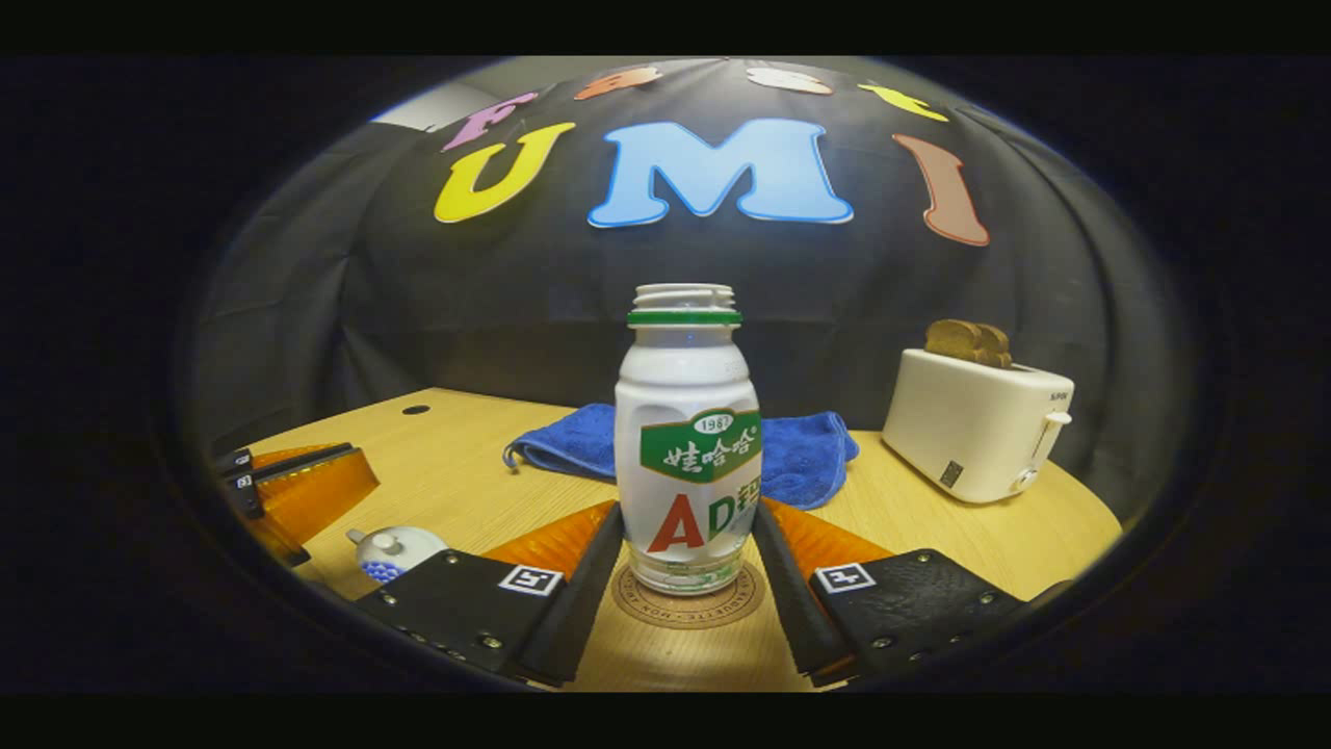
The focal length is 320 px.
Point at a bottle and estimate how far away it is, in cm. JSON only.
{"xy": [686, 398], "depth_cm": 9.9}
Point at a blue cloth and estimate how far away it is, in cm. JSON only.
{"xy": [575, 459], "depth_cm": 30.2}
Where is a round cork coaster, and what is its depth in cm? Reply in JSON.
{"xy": [677, 612], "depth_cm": 13.4}
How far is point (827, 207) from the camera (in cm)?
30.5
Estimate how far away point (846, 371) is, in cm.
39.6
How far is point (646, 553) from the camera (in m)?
0.123
